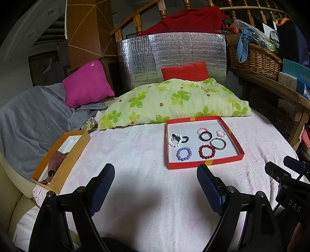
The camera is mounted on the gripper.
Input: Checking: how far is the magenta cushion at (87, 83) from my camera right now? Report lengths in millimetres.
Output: Roughly 725 mm
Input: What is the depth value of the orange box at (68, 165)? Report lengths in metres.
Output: Roughly 0.396 m
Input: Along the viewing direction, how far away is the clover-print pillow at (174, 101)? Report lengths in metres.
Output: Roughly 0.579 m
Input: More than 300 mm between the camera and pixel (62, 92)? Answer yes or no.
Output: Yes
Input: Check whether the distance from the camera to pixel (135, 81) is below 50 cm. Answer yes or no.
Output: No
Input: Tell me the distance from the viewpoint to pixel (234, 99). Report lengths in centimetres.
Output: Roughly 54.5 cm
